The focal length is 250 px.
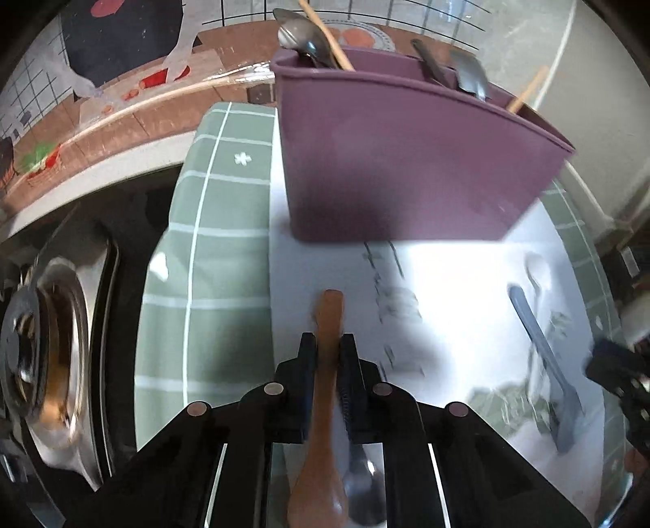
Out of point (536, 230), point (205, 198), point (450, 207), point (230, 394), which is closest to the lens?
point (230, 394)

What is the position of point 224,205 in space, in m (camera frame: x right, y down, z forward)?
(-0.071, -0.048, 0.159)

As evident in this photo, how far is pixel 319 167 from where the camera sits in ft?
0.346

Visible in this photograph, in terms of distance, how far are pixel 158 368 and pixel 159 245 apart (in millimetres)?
77

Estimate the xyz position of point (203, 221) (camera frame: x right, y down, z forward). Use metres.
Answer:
(-0.081, -0.035, 0.149)

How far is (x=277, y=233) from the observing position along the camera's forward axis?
0.160 metres

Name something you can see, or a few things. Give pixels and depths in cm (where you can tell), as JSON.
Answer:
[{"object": "gas burner", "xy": [41, 345]}, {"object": "dark metal spoon", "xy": [363, 487], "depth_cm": 9.5}, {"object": "wooden spoon", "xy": [320, 426], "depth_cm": 10.4}]

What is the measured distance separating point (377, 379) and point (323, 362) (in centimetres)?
4.2

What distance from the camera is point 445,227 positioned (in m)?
0.151

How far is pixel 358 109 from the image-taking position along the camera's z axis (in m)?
0.080

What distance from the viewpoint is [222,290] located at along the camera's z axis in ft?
0.451

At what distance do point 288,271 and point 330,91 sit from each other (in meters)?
0.103

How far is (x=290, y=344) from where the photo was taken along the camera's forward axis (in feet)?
0.429

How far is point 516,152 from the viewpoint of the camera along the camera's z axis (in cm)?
9.2

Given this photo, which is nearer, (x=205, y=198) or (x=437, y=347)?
(x=437, y=347)

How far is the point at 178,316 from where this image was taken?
123 millimetres

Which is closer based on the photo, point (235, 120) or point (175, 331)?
point (175, 331)

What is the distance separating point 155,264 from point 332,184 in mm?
117
